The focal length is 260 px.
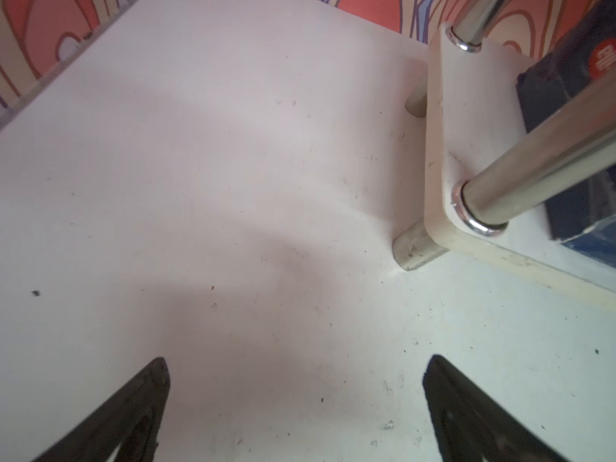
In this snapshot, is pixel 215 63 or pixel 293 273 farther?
pixel 215 63

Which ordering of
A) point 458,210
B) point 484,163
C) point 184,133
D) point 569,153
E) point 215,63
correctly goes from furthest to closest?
point 215,63
point 184,133
point 484,163
point 458,210
point 569,153

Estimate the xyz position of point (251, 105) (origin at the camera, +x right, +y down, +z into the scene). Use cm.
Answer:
(-4.9, -10.1, 21.9)

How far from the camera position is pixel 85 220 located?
147mm

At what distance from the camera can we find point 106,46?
0.675 ft

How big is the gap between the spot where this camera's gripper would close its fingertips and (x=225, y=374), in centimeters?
5.9

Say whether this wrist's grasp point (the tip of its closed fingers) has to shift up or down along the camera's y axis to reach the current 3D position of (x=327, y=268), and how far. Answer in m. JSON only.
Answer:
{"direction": "up", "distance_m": 0.026}

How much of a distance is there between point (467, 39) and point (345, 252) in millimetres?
185

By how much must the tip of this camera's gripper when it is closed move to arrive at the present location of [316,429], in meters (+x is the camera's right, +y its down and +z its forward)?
(0.010, 0.047, 0.041)

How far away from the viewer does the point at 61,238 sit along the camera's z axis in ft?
0.459

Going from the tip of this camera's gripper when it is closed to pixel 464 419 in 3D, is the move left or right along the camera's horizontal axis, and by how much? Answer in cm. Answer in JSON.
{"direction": "right", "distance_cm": 4.7}

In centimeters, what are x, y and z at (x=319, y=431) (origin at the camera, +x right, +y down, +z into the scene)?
(0.6, 9.7, 13.6)

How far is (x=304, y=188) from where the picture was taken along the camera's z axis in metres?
0.196

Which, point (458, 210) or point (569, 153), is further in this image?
point (458, 210)

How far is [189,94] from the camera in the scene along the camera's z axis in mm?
207

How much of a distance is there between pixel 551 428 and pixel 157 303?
9.70 inches

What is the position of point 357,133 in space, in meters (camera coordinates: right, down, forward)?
(0.044, -0.083, 0.235)

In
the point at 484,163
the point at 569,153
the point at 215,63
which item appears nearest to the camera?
the point at 569,153

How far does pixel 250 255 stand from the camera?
0.539 ft

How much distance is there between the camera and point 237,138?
0.200 m

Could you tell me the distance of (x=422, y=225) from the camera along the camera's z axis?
16.5cm

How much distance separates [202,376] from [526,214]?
18.9 centimetres

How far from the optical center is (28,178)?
5.84 inches

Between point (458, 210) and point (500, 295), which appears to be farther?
point (500, 295)

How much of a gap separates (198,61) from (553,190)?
262 millimetres

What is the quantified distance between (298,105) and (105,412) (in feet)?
0.752

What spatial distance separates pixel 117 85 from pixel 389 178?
0.229 m
